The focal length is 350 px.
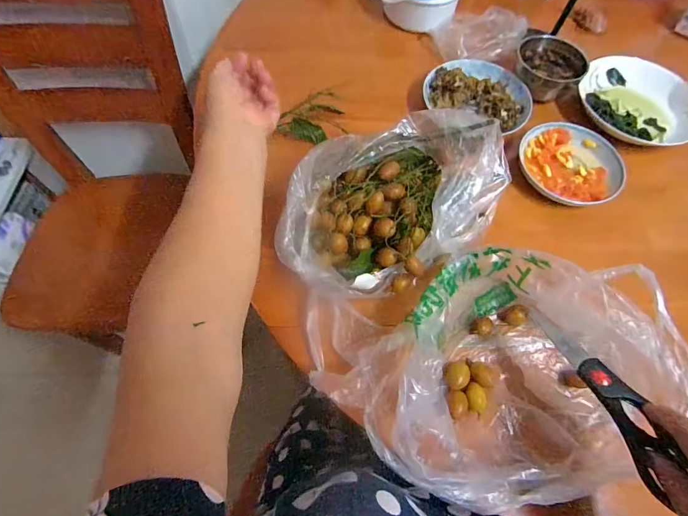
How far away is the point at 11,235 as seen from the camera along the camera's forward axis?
97.2 cm

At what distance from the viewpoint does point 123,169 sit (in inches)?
41.34

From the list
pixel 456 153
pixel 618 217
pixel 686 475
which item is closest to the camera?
pixel 686 475

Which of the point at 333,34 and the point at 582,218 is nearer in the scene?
the point at 582,218

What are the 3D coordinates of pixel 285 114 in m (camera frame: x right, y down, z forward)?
(-0.088, -0.219, 0.551)

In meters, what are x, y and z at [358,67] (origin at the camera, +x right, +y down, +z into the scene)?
(0.029, -0.368, 0.693)

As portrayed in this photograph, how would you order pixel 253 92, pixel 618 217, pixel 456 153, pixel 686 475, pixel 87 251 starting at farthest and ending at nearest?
pixel 87 251 → pixel 618 217 → pixel 253 92 → pixel 456 153 → pixel 686 475

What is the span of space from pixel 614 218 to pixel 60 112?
1.222m

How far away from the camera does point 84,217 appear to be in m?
0.968

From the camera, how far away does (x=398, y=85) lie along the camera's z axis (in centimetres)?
65.7

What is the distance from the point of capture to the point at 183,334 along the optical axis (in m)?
0.256

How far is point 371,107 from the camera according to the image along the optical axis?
0.643 meters

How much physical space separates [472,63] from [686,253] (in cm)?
45.5

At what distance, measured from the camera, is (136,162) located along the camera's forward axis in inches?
41.83

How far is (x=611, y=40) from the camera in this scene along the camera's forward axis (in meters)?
0.817

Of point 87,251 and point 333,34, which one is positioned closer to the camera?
point 333,34

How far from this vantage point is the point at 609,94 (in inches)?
23.82

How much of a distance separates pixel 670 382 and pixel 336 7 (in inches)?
34.13

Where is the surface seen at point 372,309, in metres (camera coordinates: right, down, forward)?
(0.036, 0.065, 0.438)

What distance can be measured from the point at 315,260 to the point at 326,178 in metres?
0.093

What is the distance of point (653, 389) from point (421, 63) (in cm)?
61.8

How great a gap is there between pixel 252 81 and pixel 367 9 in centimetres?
48.2

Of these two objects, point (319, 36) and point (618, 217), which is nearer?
point (618, 217)
